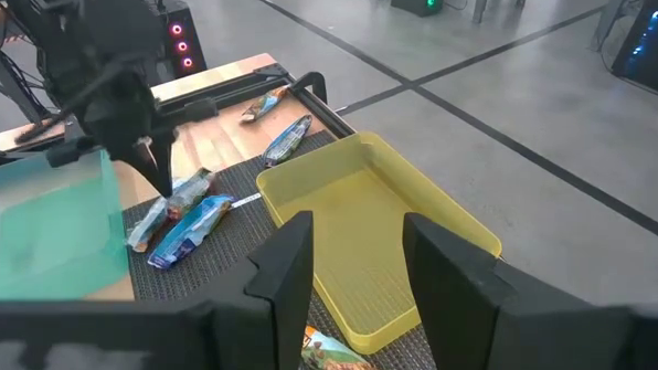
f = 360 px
Ignoring sideways offset, the yellow tray @ <351, 182> is ahead of the fingertips along the gripper's pointing direction by 0.400 m.
